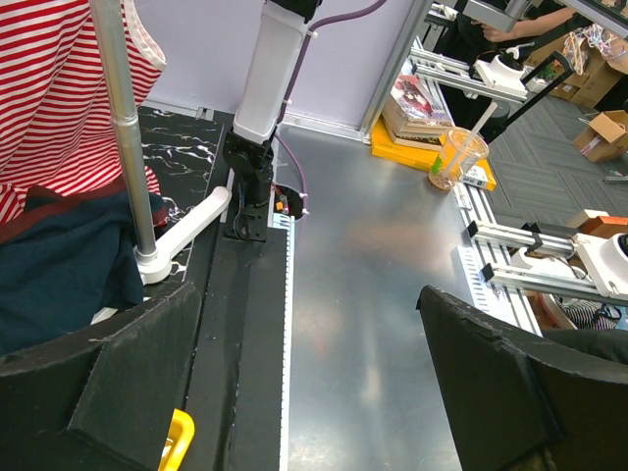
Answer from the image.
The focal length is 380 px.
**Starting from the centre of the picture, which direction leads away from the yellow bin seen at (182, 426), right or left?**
right

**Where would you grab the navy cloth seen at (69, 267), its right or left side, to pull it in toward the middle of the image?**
right

